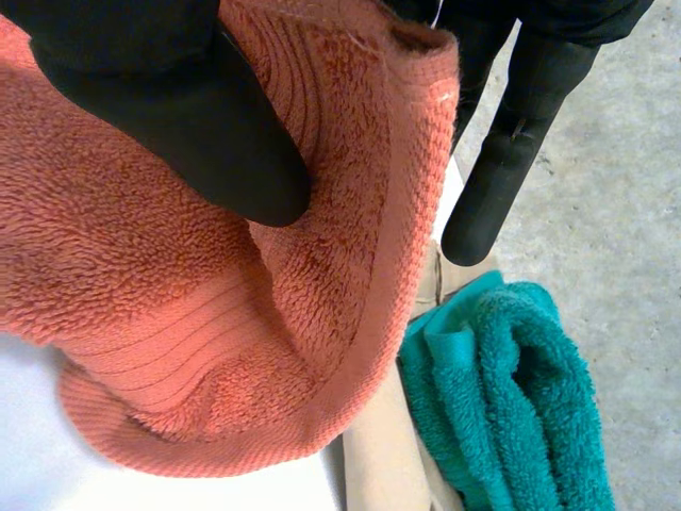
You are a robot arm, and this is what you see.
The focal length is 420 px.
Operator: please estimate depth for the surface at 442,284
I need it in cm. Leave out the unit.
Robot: 27.3
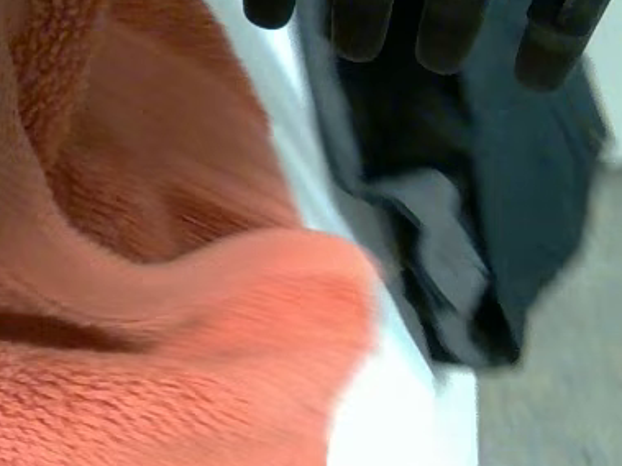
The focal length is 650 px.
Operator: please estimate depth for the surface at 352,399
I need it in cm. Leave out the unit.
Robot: 37.1
